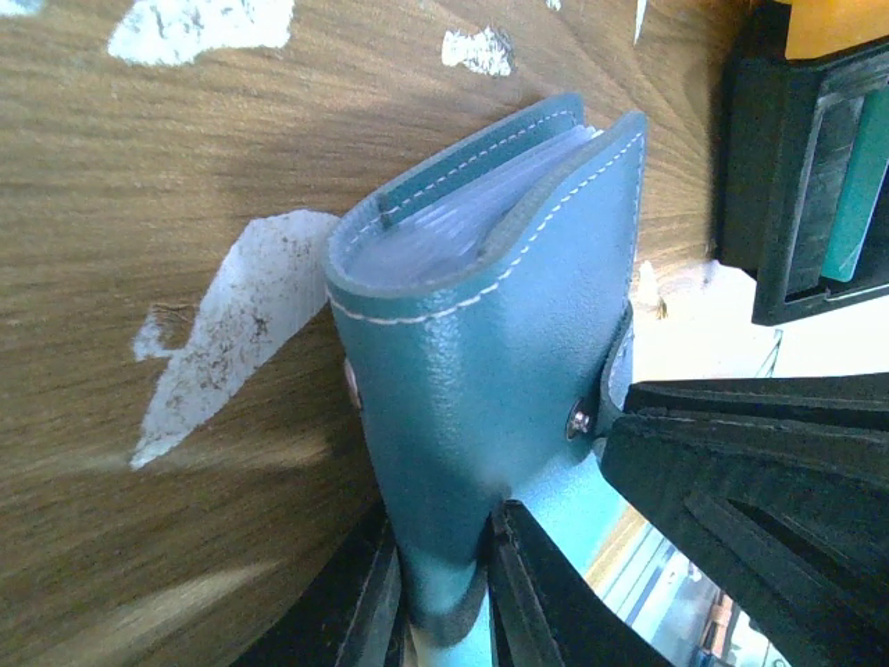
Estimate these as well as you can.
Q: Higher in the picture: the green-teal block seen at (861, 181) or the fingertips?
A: The green-teal block seen at (861, 181) is higher in the picture.
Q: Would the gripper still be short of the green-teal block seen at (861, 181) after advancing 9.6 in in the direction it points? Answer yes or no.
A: No
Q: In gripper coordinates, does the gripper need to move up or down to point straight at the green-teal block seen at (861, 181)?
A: Move up.
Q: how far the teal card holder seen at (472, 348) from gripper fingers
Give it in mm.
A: 48 mm.
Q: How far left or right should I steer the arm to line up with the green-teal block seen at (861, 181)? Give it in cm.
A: Around 15.1 cm right.
